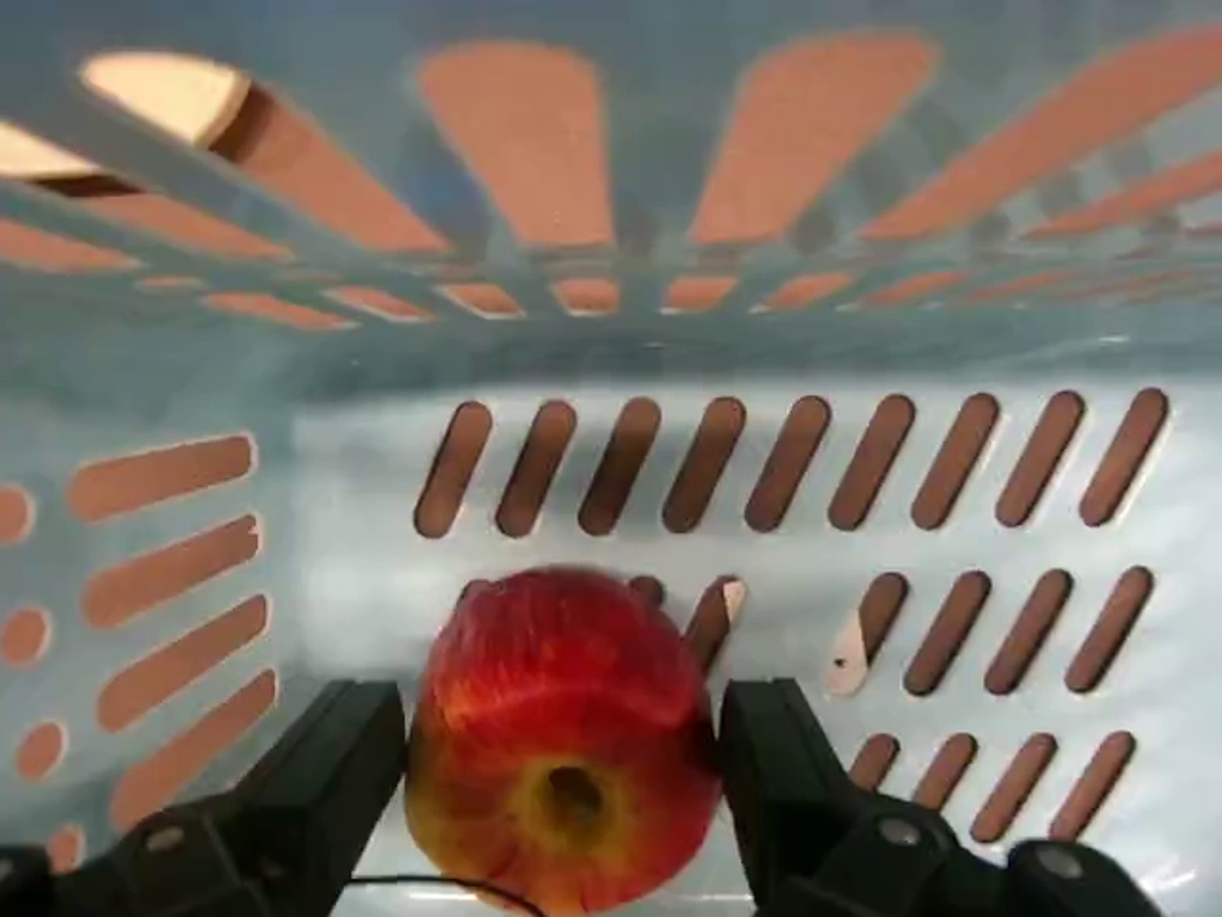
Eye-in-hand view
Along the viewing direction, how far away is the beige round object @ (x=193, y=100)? 0.176m or so.
